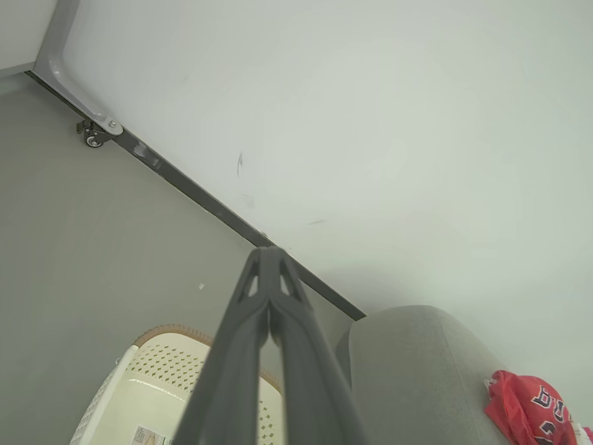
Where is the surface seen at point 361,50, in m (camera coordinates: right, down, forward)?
(0.121, -0.319, 0.550)

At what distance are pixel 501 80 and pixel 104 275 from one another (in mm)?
809

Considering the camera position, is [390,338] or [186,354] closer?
[186,354]

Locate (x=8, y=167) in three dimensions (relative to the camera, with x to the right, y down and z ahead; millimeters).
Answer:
(-505, -96, 469)

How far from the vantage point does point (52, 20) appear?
0.480 meters

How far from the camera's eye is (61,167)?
1.785 feet

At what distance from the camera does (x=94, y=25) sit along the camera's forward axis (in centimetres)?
53.3

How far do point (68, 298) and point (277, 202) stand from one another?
48.7cm

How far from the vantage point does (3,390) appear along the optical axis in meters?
0.330

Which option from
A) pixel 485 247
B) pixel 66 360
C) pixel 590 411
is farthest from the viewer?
pixel 590 411

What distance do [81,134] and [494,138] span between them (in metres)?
0.889

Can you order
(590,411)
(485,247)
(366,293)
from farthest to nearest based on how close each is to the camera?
(590,411) → (366,293) → (485,247)

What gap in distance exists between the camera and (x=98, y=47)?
55.7cm

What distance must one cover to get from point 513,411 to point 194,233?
688 millimetres

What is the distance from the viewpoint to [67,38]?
528 millimetres

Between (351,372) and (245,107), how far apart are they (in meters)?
0.622

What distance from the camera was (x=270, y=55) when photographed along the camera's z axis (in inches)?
22.13

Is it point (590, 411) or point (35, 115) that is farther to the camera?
point (590, 411)

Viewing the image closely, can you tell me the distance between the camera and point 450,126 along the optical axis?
24.69 inches

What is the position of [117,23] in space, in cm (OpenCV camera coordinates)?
(-34.7, -38.8, 53.0)

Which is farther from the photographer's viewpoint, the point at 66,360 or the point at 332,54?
the point at 332,54

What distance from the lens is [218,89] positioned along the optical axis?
0.605 metres

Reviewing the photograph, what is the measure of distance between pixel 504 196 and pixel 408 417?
522 millimetres
